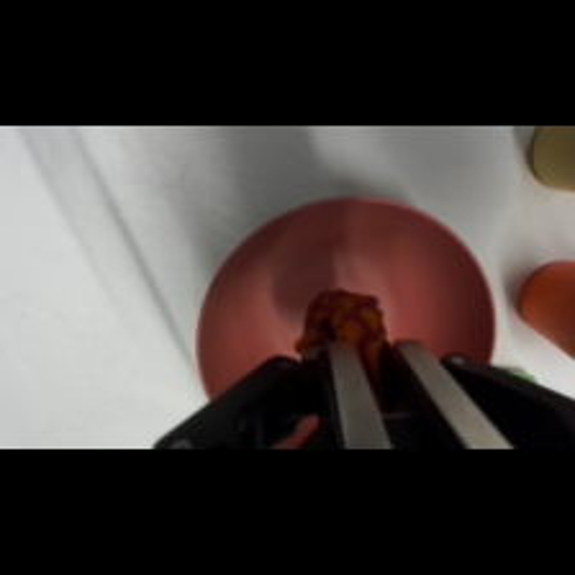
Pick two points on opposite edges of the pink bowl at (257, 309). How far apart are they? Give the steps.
Actual span ≈ 15.6 cm
Edge pixels: (204, 307), (481, 271)
Apparent span = √((481 − 204)² + (307 − 271)²) = 279 px
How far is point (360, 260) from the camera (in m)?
0.228
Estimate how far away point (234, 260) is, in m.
0.170
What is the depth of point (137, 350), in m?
0.245
